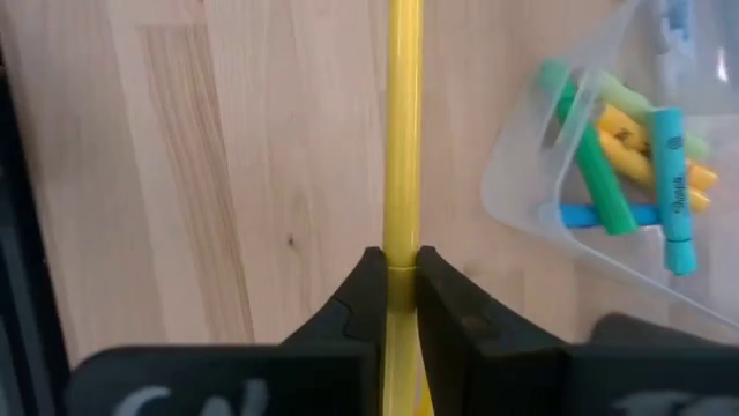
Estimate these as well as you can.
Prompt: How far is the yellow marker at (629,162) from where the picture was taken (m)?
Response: 0.276 m

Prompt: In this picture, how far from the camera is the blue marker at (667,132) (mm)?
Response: 261 mm

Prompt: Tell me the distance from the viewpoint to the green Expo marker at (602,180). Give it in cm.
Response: 25.7 cm

